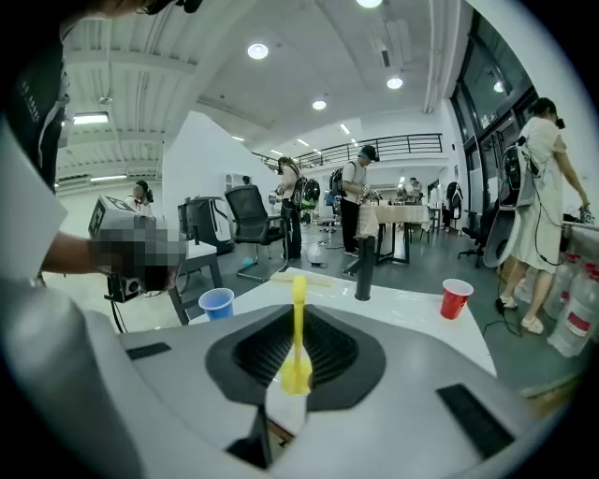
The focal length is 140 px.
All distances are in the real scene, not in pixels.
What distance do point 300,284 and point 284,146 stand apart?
853.5 centimetres

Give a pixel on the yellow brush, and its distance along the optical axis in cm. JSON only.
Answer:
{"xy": [298, 300], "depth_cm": 9.7}

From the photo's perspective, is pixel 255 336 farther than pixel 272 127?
No

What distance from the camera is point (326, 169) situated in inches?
235.56

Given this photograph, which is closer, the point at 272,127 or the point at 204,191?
the point at 204,191

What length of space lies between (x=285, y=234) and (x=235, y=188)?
78.2 cm

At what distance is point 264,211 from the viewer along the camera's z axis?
1.37m

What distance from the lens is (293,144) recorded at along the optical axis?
672.5 cm

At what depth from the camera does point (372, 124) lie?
4635 millimetres

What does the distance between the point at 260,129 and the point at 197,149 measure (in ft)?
17.17

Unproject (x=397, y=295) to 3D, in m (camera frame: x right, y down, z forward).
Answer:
(0.275, 0.167, 0.339)

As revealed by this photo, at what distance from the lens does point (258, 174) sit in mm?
4511

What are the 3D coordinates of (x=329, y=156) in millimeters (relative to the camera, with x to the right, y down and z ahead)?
(1392, -3764, 6106)

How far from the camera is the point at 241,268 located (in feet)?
5.86

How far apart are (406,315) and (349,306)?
0.480ft

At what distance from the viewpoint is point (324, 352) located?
0.08m

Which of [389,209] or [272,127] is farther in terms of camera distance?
[272,127]

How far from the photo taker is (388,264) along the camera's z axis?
5.489 feet
